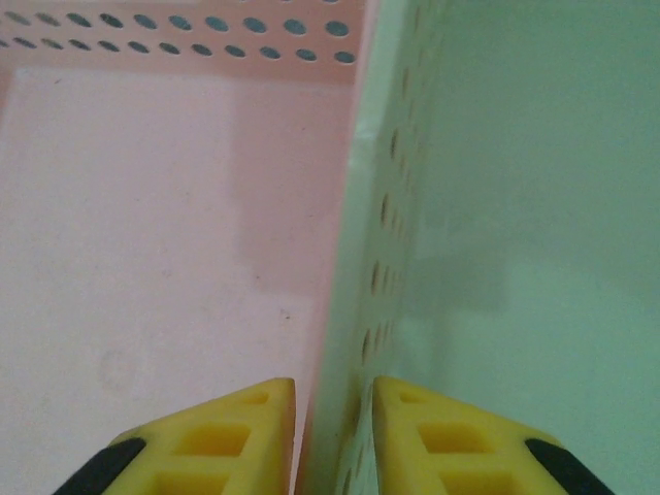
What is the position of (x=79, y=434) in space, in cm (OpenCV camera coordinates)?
(-10.9, 8.1, 17.1)

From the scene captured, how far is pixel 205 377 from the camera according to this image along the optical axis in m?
0.162

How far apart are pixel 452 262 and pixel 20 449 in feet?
0.660

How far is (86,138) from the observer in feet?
0.600

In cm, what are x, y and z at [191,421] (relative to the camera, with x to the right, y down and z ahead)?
(-2.5, 3.1, 6.9)

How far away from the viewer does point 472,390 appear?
0.143 meters

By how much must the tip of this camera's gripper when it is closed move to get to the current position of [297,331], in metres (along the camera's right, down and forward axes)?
(-0.014, -0.002, 0.062)

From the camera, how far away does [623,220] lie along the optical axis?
14.0 cm

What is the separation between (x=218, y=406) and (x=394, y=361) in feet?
0.281

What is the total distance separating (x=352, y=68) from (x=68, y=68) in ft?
0.441

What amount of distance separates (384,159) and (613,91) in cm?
11.9

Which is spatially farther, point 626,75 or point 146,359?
point 146,359

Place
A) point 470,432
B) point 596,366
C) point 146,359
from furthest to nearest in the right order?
point 146,359, point 596,366, point 470,432

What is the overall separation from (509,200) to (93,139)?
0.181 metres

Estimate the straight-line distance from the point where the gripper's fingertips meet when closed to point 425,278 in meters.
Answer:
0.070

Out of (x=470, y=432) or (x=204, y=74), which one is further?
(x=204, y=74)

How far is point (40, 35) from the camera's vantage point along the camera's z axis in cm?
16.9

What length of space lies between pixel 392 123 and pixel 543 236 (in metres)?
0.090

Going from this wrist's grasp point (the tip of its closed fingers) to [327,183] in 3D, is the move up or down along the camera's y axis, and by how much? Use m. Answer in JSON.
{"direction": "up", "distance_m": 0.059}

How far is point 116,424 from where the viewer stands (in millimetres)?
168

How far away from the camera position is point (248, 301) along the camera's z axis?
0.526 feet

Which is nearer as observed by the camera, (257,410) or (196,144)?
(257,410)

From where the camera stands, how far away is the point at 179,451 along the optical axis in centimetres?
6.2

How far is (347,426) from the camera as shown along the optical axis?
0.076 meters

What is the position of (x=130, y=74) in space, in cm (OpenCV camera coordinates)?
(-9.2, -7.6, 18.0)

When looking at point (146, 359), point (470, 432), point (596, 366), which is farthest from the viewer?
point (146, 359)

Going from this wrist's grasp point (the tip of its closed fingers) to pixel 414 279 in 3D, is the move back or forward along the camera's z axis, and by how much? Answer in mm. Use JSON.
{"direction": "forward", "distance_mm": 58}
